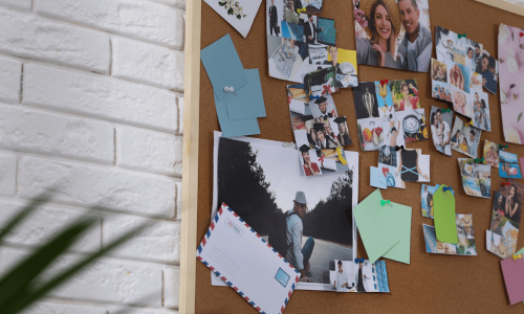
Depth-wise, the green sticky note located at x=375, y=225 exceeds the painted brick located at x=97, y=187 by 6.0 inches.
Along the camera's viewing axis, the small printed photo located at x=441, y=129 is 38.0 inches out.
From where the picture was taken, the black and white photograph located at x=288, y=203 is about 32.2 inches away.
